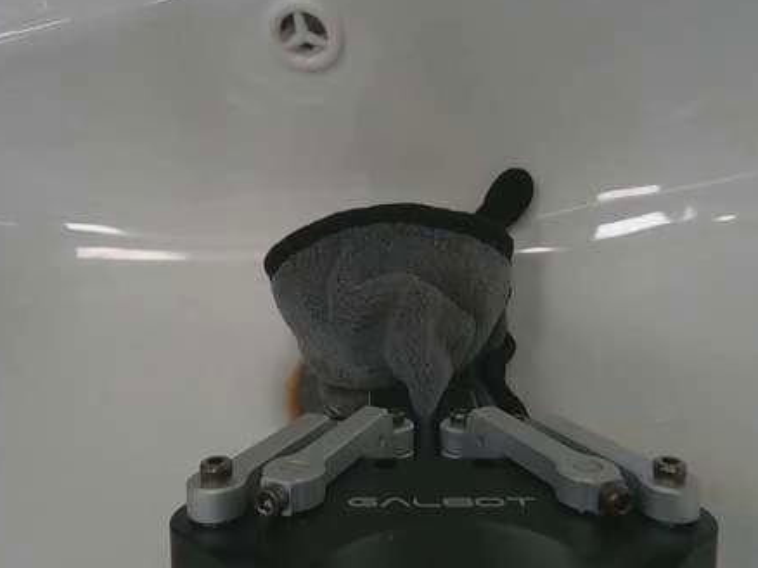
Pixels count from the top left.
Set the gripper width for the round metal drain: how wide is it?
Answer:
Approx. 28 mm
Which is farther out, the round metal drain or the small dark grey towel?
Answer:
The round metal drain
